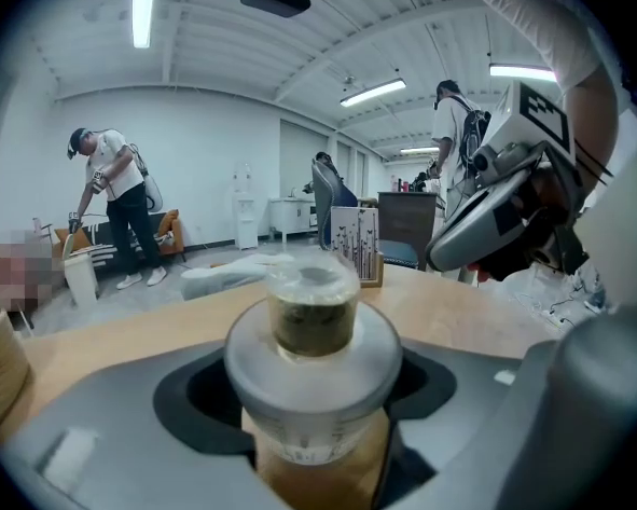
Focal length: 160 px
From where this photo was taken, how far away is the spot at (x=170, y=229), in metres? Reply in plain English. Along the camera's viewing axis, the spot at (x=170, y=229) is 1.56 metres out.
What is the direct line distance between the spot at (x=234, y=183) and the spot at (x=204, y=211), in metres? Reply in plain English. Measured in 3D, the distance from the spot at (x=234, y=183) to the spot at (x=204, y=211) is 0.73 metres.
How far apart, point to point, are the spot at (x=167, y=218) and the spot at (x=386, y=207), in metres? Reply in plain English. From the spot at (x=167, y=218) to the spot at (x=386, y=207) it is 2.42 metres.
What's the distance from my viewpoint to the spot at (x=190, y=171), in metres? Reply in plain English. The spot at (x=190, y=171) is at a depth of 2.00 metres.
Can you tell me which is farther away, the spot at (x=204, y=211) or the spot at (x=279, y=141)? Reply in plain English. Of the spot at (x=204, y=211) and the spot at (x=279, y=141), the camera is farther from the spot at (x=279, y=141).
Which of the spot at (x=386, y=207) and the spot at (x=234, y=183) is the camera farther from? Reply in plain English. From the camera's viewpoint, the farther of the spot at (x=386, y=207) and the spot at (x=234, y=183) is the spot at (x=234, y=183).
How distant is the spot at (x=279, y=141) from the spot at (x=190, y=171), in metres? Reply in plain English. Taking depth into account, the spot at (x=190, y=171) and the spot at (x=279, y=141) are 1.92 metres apart.
